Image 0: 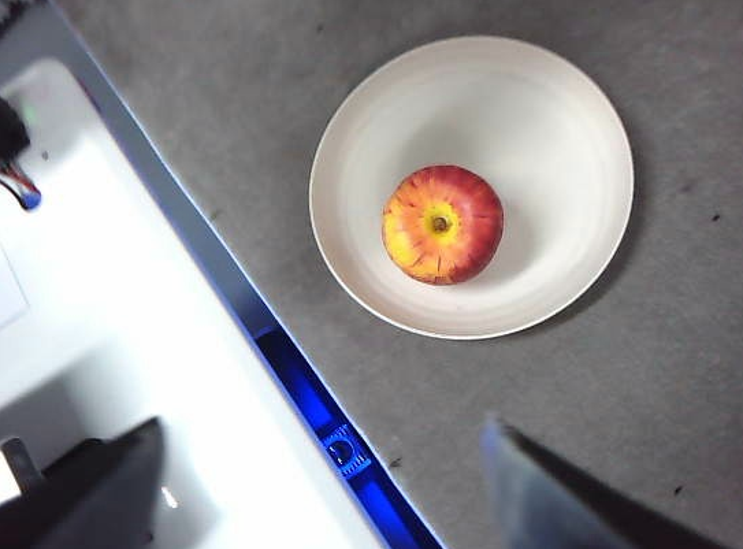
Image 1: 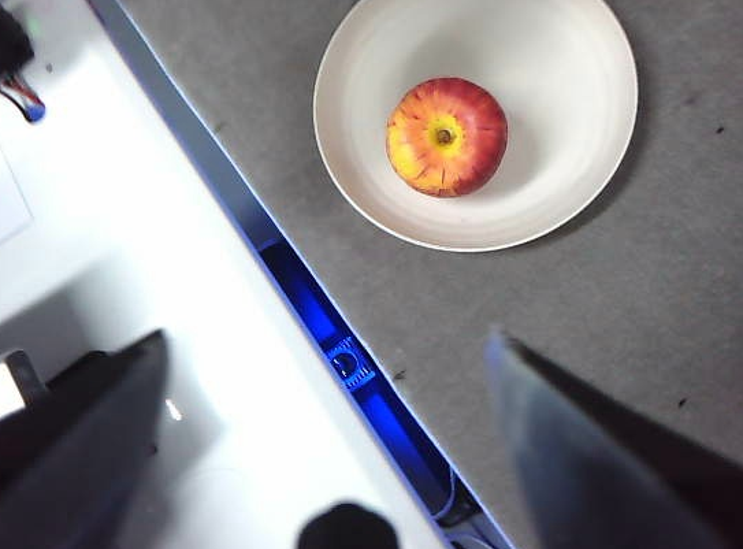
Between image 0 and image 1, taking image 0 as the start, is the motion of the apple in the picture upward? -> Yes
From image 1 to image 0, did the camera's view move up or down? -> Up
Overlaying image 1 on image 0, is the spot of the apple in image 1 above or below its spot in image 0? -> Above
